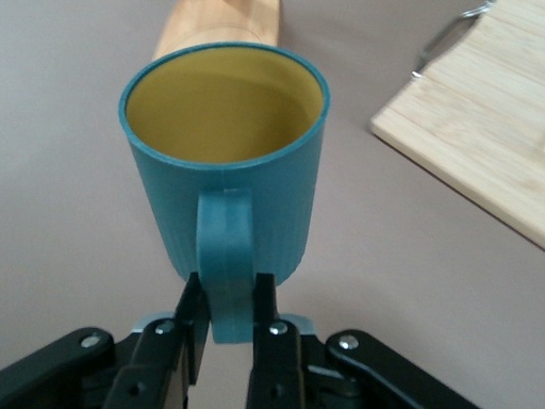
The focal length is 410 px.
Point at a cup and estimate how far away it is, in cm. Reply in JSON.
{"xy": [224, 118], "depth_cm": 20.7}
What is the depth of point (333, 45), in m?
0.42
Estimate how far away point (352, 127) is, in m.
0.37
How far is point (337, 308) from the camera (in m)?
0.29
